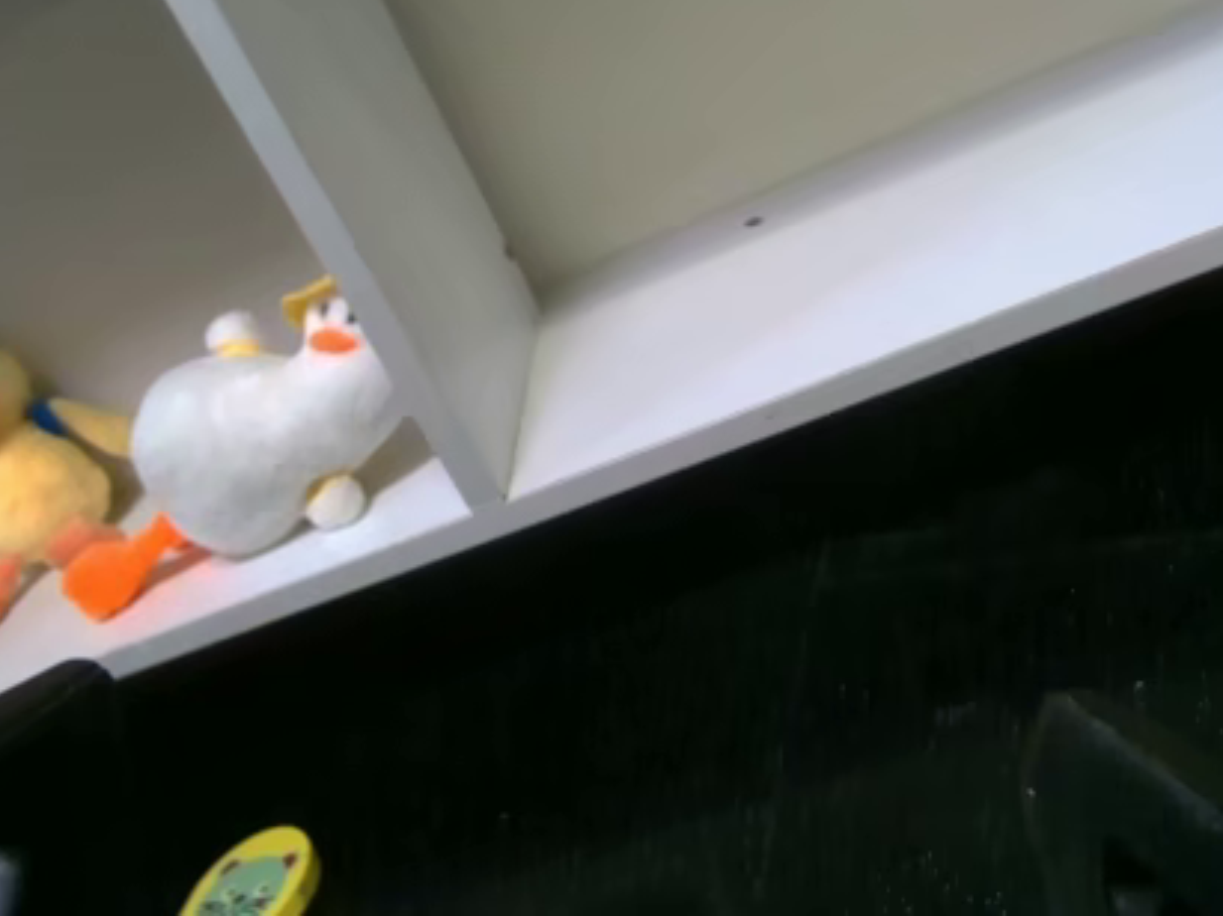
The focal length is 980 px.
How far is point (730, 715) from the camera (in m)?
0.325
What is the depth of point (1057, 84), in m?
0.436
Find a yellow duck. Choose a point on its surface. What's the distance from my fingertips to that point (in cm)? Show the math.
Where the fingertips would meet: at (590, 689), depth ≈ 9.9 cm
Yellow duck: at (19, 483), depth ≈ 44.3 cm
Forward = object depth - fingertip depth = 44.3 - 9.9 = 34.4 cm
Right of the fingertips ≈ -26.0 cm
Down from the fingertips ≈ 1.2 cm
Total distance = sqrt(forward^2 + right^2 + down^2) = sqrt(34.4^2 + (-26.0)^2 + 1.2^2) = 43.1 cm
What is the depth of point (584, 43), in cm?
44.8
